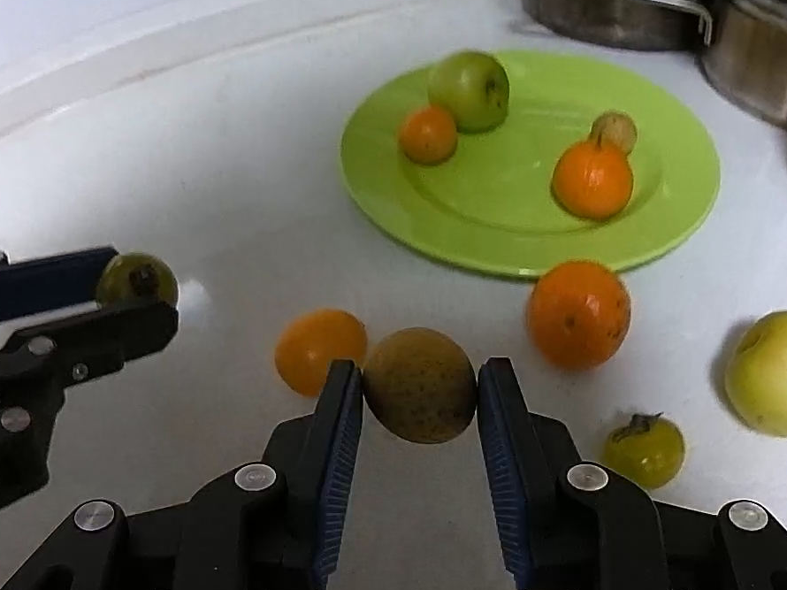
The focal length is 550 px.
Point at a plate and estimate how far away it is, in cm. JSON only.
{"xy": [482, 211], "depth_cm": 28.4}
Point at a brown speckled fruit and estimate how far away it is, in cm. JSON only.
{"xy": [418, 379], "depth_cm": 11.5}
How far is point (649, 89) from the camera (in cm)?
34.2
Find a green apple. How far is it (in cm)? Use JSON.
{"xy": [467, 83], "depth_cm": 31.1}
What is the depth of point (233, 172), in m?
0.335
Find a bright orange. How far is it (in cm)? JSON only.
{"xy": [580, 307], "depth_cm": 19.6}
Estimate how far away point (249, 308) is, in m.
0.251
